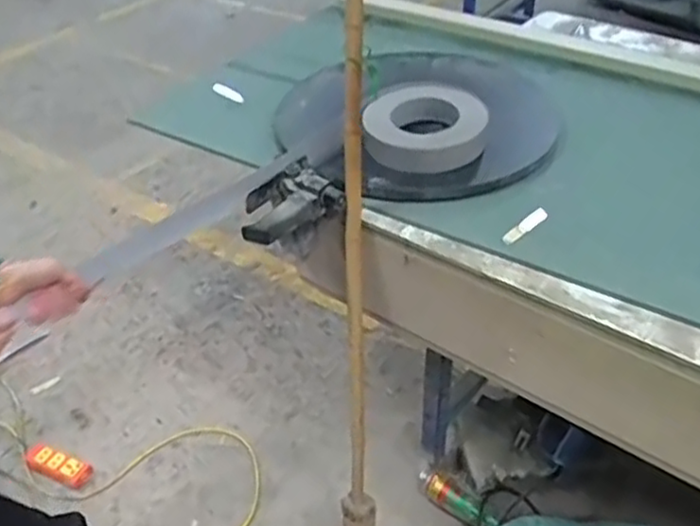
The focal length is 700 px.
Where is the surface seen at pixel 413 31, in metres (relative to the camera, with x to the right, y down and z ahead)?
(0.143, -0.519, 1.571)

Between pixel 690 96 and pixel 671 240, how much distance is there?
33.4cm

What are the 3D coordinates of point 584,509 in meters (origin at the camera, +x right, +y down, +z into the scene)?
(0.506, 0.532, 1.511)

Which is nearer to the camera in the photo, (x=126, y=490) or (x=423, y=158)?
(x=423, y=158)

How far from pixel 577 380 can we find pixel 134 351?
4.255 feet

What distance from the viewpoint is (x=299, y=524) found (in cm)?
148.9

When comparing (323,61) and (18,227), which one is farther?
(18,227)

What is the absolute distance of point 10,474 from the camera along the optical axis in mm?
1607

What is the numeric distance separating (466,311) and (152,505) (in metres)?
0.92

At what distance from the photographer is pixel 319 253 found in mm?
1150

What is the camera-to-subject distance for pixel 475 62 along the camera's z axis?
4.584 feet

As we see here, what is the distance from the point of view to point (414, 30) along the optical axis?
156.9 centimetres

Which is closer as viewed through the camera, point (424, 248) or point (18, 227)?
point (424, 248)

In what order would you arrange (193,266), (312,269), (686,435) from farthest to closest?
1. (193,266)
2. (312,269)
3. (686,435)

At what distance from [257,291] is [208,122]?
33.05 inches

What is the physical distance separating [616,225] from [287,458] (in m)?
0.88

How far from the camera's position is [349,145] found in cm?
97.7

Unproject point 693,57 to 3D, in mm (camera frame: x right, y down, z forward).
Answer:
(666, -399, 1356)

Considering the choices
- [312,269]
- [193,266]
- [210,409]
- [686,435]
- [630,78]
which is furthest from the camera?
[193,266]

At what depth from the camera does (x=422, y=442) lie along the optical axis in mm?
1556

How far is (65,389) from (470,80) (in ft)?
4.13

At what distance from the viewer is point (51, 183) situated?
244.3cm

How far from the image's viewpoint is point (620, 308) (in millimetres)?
865
